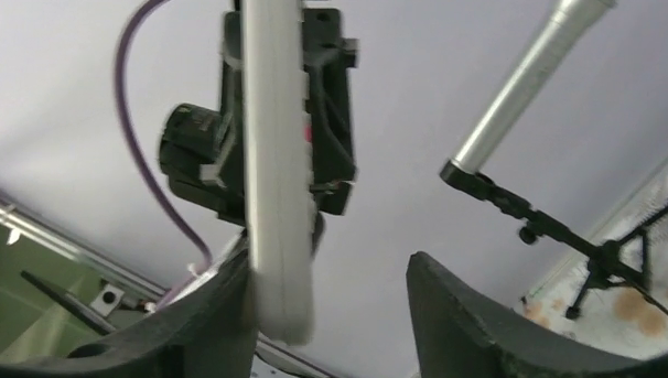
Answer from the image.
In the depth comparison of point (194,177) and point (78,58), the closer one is point (194,177).
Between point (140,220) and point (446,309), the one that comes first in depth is point (446,309).
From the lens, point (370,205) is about 768 millimeters away.
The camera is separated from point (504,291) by 795 millimeters.
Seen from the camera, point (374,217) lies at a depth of 776 millimeters.
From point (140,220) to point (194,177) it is 578 millimeters.
